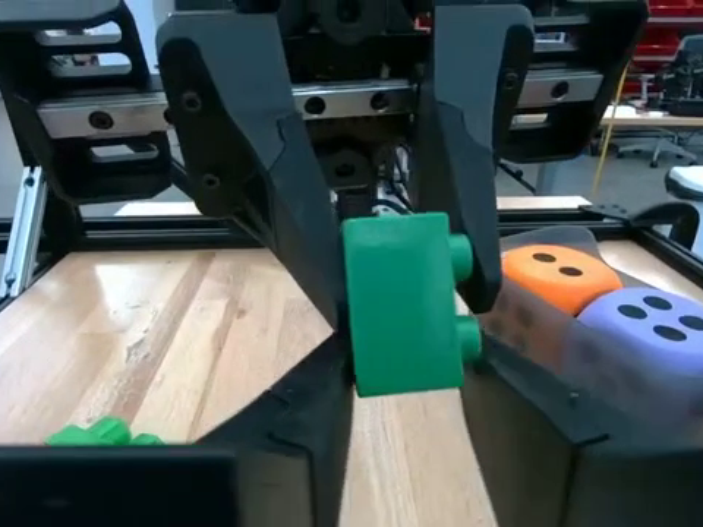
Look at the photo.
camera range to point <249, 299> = 482 mm
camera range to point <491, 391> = 82 mm
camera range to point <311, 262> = 95 mm
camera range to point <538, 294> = 333 mm
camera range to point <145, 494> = 35 mm
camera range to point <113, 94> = 136 mm
